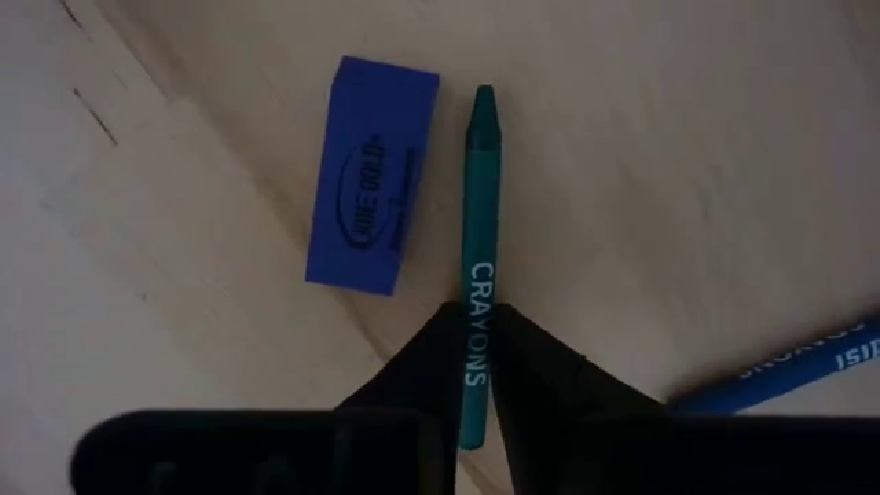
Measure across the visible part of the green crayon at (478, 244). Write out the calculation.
Actual span ~ 8.7 cm
Opposite edges: (471, 450), (485, 86)
Apparent span = sqrt((485 - 471)**2 + (450 - 86)**2) = 364 px
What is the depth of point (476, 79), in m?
0.10
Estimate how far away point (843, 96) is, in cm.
9.8
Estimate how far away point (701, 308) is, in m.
0.11
